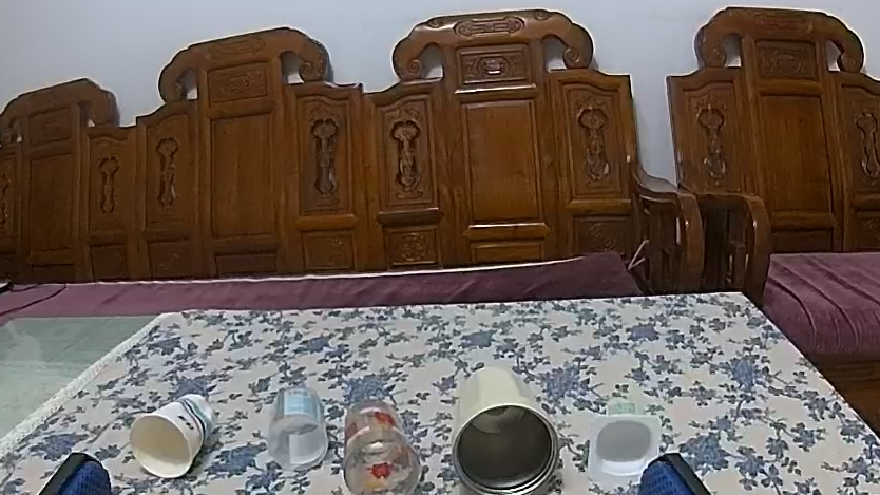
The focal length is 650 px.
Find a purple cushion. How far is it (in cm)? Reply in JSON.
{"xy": [843, 305], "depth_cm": 100.3}
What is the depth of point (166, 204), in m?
1.851
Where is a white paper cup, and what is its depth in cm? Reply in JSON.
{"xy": [169, 438], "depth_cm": 60.8}
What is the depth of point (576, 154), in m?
1.583
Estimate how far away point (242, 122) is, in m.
1.782
